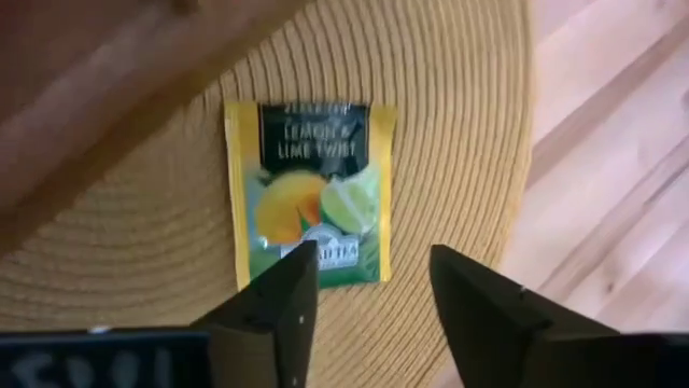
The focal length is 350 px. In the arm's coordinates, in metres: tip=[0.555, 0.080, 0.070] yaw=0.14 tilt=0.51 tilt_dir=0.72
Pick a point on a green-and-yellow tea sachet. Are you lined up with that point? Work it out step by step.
Green-and-yellow tea sachet: pixel (312, 194)
Where the gripper would land: (332, 237)
Gap right in the image ≈ -0.009 m
Gap up in the image ≈ 0.017 m
Image right, in the arm's axes = (cos(yaw), sin(yaw)) = (cos(0.14), sin(0.14)) = (0.990, 0.140)
Image up, in the arm's axes = (-sin(yaw), cos(yaw)) = (-0.140, 0.990)
Move = gap right · image right + gap up · image up = -0.009 · (0.990, 0.140) + 0.017 · (-0.140, 0.990) = (-0.011, 0.016) m
New position = tip + move = (0.555, 0.080) + (-0.011, 0.016) = (0.544, 0.096) m
Distance to move = √((-0.011)² + 0.016²) = 0.019 m
Lined up (within 0.02 m)? 0.019 < 0.02, so yes
